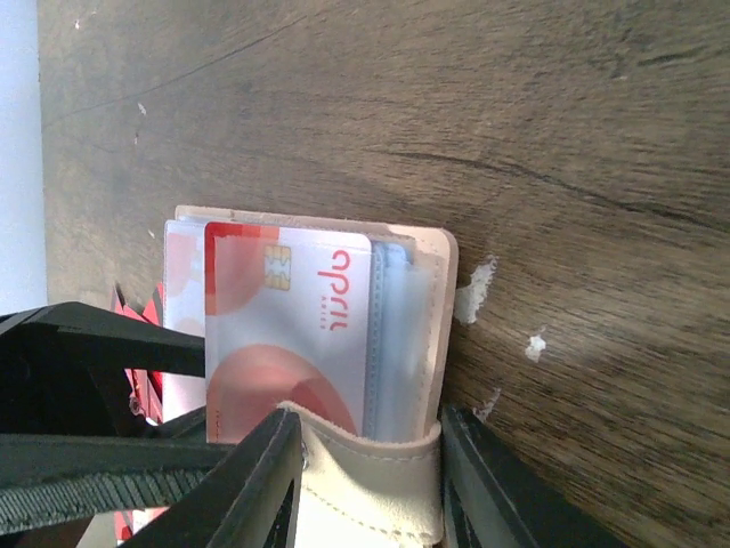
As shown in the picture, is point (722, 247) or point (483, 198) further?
point (483, 198)

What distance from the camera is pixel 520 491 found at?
6.0cm

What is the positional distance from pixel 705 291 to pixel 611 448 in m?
0.03

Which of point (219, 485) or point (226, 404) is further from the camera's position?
point (226, 404)

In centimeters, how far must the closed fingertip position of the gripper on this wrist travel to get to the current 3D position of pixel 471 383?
2.4

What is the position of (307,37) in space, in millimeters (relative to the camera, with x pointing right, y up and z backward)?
(-17, 71, -132)

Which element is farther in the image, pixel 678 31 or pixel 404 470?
pixel 404 470

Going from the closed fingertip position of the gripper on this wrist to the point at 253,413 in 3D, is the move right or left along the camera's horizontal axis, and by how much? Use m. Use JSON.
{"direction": "left", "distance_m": 0.032}

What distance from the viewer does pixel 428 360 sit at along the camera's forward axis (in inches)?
3.71

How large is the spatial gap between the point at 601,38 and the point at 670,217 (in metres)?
0.03

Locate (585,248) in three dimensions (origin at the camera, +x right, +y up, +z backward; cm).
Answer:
(3.9, 0.4, -7.7)

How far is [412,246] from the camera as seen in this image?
93 millimetres

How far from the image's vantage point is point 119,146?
0.942 ft

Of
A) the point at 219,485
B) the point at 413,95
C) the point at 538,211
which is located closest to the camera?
the point at 219,485

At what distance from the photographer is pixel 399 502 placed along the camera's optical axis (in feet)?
0.32

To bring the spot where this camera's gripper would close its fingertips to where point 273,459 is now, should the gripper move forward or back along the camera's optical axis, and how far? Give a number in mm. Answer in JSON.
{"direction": "back", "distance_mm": 23}

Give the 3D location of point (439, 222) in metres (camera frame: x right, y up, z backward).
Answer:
(0.017, 0.012, -0.099)

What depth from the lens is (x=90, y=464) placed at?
3.35 inches

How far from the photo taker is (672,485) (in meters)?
0.07

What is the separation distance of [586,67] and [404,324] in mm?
58

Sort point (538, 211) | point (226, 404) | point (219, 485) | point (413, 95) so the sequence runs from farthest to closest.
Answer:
point (226, 404) → point (413, 95) → point (538, 211) → point (219, 485)

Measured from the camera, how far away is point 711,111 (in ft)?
0.21

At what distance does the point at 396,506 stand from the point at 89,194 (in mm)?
368

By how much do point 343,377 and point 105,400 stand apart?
8.6 centimetres

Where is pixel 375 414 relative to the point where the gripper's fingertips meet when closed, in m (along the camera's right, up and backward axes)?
(0.001, 0.003, -0.005)

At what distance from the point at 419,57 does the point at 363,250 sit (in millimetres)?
46

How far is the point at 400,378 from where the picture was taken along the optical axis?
97mm
